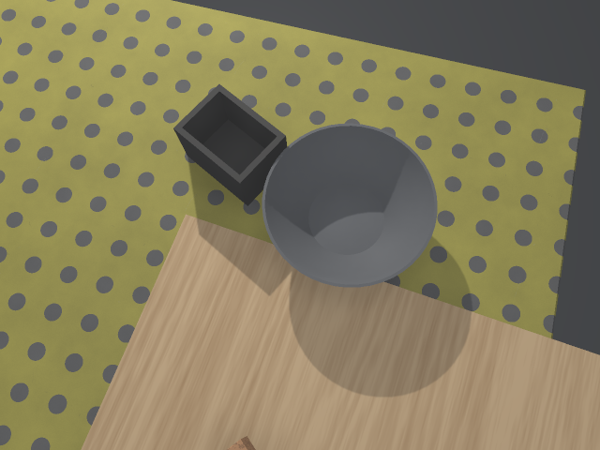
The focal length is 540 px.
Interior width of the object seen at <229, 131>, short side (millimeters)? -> 48 millimeters
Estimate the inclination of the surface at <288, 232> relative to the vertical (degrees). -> 40 degrees
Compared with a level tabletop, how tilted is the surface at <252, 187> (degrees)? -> 90 degrees
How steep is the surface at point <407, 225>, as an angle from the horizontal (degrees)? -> 49 degrees
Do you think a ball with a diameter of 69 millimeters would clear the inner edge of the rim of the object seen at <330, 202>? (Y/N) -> Y
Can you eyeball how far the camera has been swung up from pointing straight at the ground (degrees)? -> 18 degrees
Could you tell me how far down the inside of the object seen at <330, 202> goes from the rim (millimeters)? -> 45 millimeters
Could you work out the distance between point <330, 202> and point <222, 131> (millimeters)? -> 128 millimeters
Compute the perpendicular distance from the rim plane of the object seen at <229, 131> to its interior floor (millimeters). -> 51 millimeters
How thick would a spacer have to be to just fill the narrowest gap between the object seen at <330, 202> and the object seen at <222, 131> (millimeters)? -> 6 millimeters
